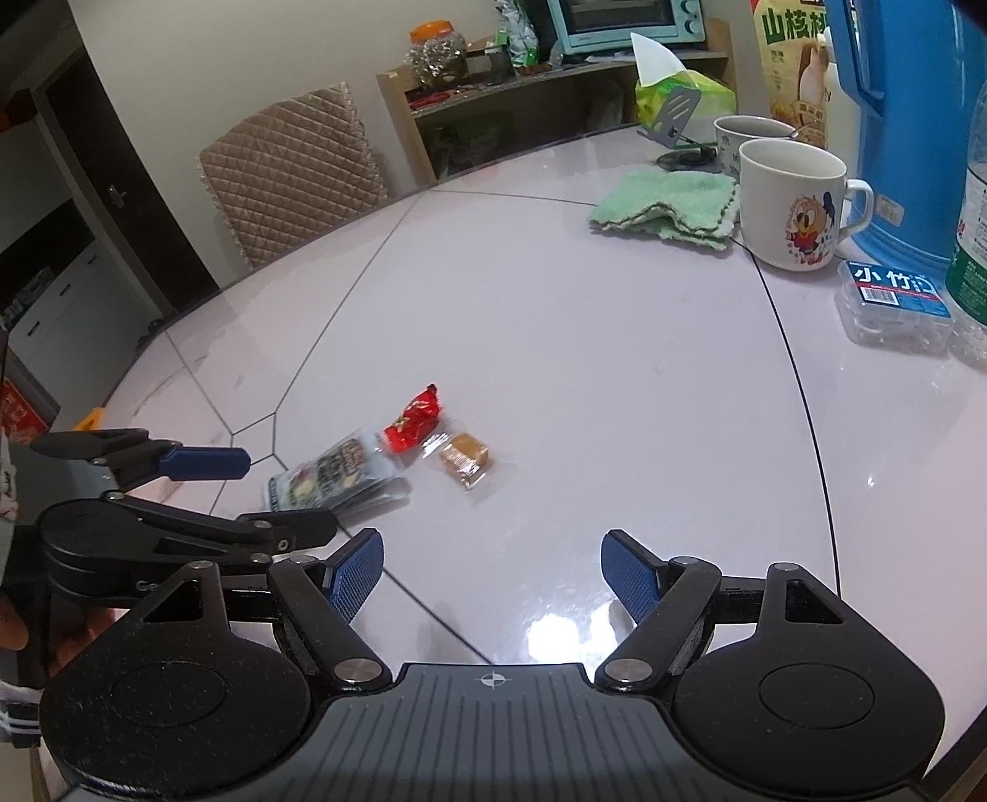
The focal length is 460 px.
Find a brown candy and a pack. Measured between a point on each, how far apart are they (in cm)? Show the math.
Brown candy: at (463, 460), depth ~ 24.0 cm
Pack: at (346, 472), depth ~ 24.2 cm
Difference in the image plane ~ 6.5 cm
Depth difference = 24.2 - 24.0 = 0.2 cm
Total distance = sqrt(difference in the image plane**2 + depth difference**2) = sqrt(6.5**2 + 0.2**2) = 6.5 cm
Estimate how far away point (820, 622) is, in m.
0.07
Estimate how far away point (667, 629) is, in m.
0.07
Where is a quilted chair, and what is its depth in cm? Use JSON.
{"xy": [290, 173], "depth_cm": 95.0}
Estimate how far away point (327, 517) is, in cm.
20.4
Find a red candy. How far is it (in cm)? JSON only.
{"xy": [414, 423], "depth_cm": 26.4}
